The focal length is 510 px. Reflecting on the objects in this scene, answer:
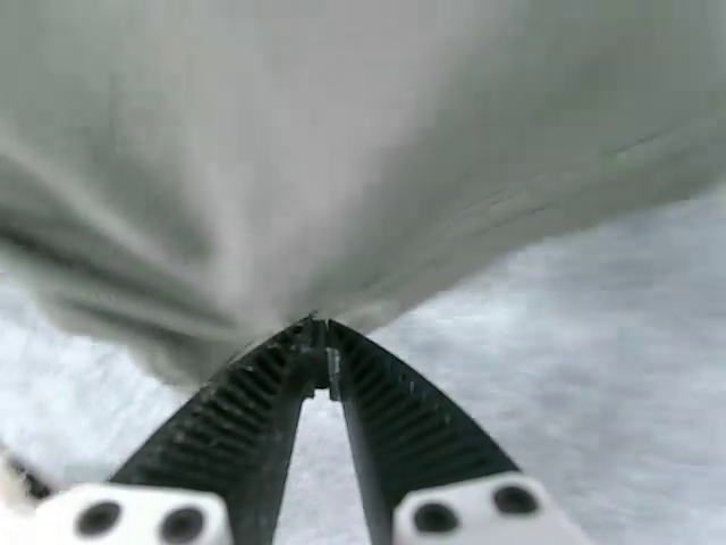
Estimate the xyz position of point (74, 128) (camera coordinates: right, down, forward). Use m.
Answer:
(-0.075, -0.036, 0.137)

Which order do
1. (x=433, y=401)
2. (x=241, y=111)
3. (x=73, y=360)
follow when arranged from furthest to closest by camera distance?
(x=73, y=360) → (x=241, y=111) → (x=433, y=401)

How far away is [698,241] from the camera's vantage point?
0.383 ft

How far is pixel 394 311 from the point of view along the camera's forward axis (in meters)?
0.14

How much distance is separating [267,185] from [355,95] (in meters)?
0.04

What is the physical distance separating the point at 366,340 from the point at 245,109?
0.06m

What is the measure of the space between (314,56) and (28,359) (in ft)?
0.53

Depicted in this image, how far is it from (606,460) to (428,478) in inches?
4.34

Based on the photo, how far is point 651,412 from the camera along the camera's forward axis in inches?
5.88

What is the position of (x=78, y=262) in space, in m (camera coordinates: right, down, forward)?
(-0.085, -0.001, 0.158)

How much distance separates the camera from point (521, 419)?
0.530 feet

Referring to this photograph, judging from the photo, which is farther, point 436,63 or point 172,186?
point 172,186

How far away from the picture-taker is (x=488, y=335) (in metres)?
0.14

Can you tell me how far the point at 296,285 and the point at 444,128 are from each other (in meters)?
0.06

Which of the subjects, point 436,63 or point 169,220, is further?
point 169,220

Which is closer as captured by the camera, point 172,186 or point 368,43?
point 368,43

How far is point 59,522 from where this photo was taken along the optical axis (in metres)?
0.07

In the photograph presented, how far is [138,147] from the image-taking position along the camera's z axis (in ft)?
0.45

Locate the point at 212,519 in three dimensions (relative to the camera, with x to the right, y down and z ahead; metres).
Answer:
(-0.020, 0.036, 0.072)

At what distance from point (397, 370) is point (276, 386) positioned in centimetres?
2.5

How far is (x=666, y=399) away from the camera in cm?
14.5

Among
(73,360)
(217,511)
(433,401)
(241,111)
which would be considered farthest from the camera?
(73,360)

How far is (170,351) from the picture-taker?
165 mm
